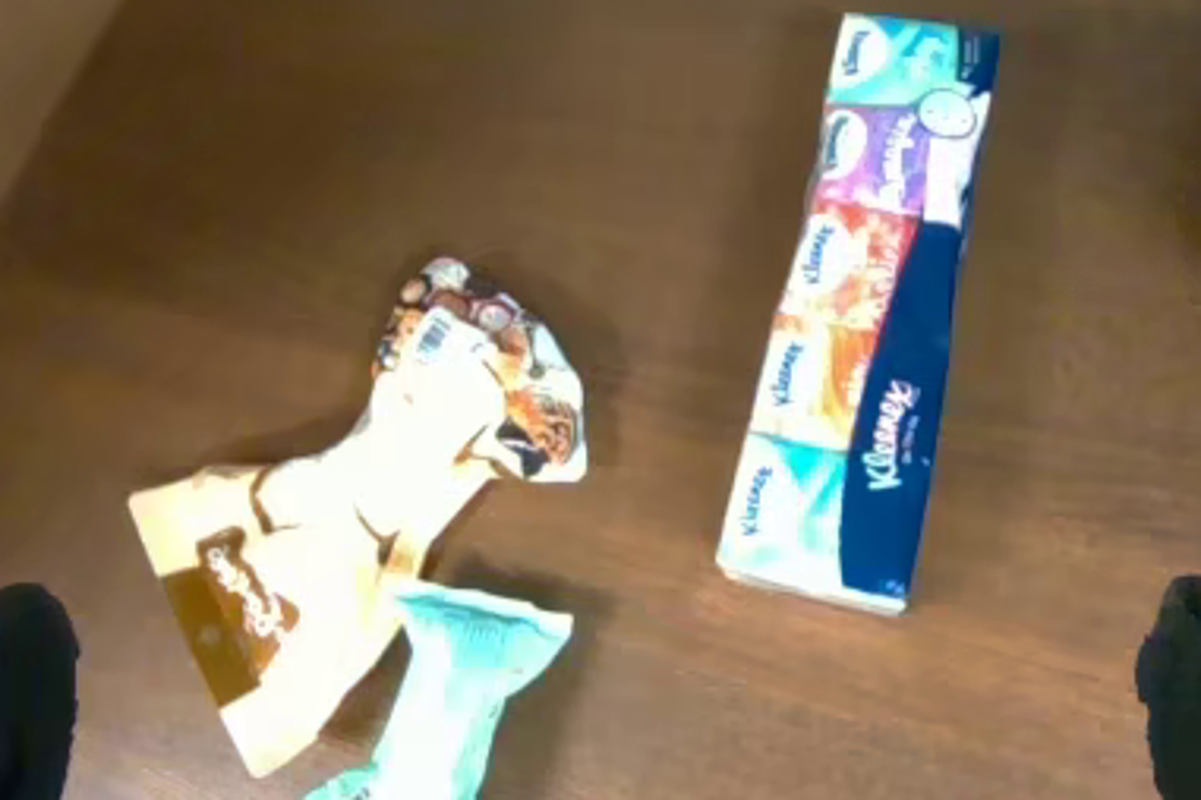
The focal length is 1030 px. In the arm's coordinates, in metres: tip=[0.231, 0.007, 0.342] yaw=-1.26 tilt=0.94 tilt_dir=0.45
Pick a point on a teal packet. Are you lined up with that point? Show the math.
Teal packet: at (490, 640)
Where the gripper would land if lowered straight down: (817, 766)
Error right in the image ≈ -0.127 m
Error up in the image ≈ 0.045 m
Image right, in the arm's axes = (cos(yaw), sin(yaw)) = (cos(-1.26), sin(-1.26)) = (0.306, -0.952)
Image up, in the arm's axes = (-sin(yaw), cos(yaw)) = (0.952, 0.306)
Move = error right × image right + error up × image up = -0.127 × (0.306, -0.952) + 0.045 × (0.952, 0.306) = (0.004, 0.135) m
Target = tip + move = (0.231, 0.007) + (0.004, 0.135) = (0.235, 0.142) m
Length of the move = √(0.004² + 0.135²) = 0.135 m
Lined up (within 0.02 m)? 0.135 ≥ 0.02, so no
